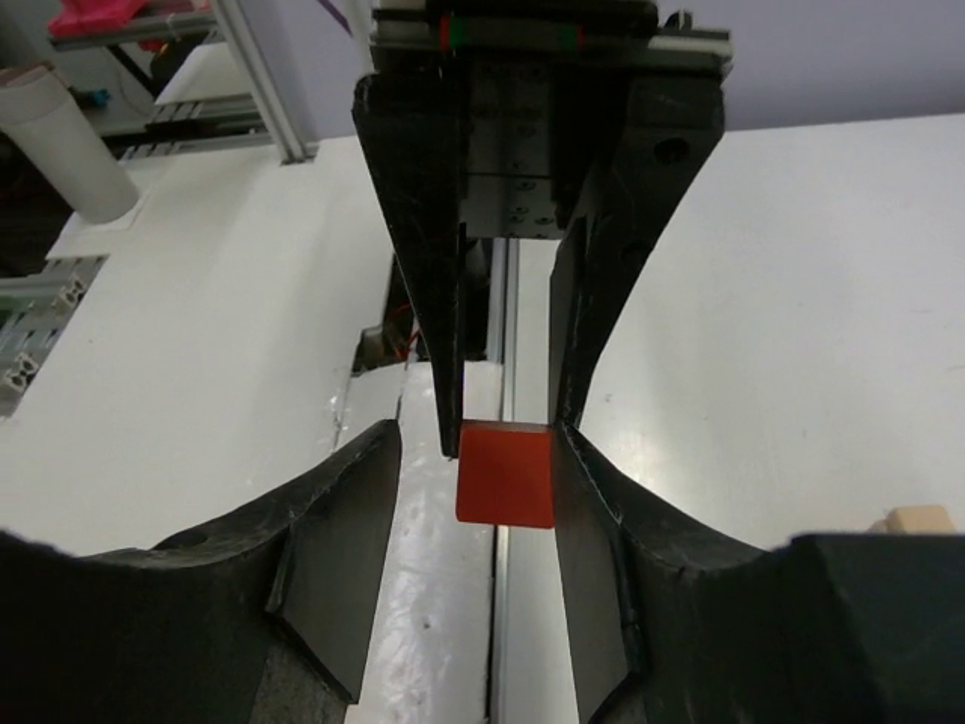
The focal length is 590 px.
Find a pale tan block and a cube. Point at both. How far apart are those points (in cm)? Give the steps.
Pale tan block: at (922, 519), depth ≈ 35.3 cm
Cube: at (507, 474), depth ≈ 17.5 cm
Difference across the image ≈ 26.1 cm
Depth difference = 35.3 - 17.5 = 17.8 cm
Total distance = √(difference across the image² + depth difference²) = √(26.1² + 17.8²) = 31.6 cm
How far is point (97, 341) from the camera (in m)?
0.658
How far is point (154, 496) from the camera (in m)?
0.525
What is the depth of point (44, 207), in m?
2.145
